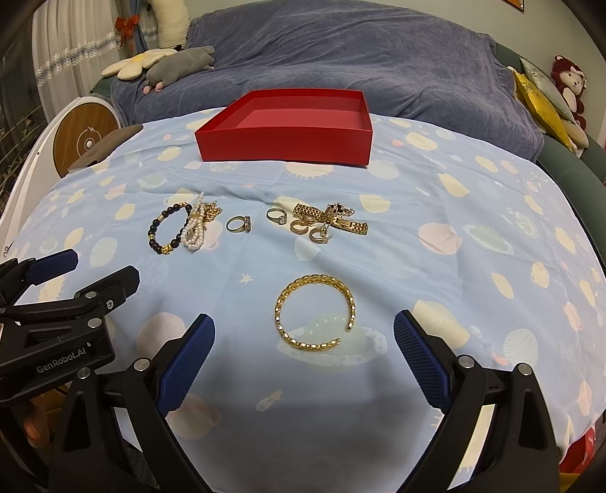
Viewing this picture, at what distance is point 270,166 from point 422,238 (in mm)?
205

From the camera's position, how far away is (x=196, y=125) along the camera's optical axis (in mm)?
428

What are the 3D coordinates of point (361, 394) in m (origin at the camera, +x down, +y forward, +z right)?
(0.094, 0.127, 0.037)

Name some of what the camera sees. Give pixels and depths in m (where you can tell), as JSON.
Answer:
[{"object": "empty red box", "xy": [290, 130], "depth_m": 0.267}, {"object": "gold ring", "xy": [238, 224]}, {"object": "pearl bracelet", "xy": [196, 227]}, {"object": "dark bead bracelet", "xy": [167, 231]}, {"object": "red plush", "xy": [564, 84]}, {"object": "gold cuff bangle", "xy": [315, 315]}]

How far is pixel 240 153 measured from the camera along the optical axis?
30.2 centimetres

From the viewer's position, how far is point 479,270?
0.599 feet

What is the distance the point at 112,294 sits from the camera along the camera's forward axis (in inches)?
3.80

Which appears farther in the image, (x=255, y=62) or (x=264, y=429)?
(x=255, y=62)

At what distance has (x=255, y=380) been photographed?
13.5 cm

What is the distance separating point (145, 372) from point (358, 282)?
156mm

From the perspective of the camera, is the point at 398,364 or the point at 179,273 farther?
the point at 179,273

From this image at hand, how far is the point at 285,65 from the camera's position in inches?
37.10

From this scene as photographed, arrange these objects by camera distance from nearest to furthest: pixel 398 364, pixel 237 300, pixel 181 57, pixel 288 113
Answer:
pixel 398 364
pixel 237 300
pixel 288 113
pixel 181 57

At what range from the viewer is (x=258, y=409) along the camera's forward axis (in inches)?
4.80

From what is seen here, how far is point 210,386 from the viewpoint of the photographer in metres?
0.130

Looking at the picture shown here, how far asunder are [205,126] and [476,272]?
39.4 centimetres

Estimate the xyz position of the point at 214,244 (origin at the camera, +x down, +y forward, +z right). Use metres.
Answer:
(-0.001, 0.210, -0.082)

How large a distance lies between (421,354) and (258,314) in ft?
0.387
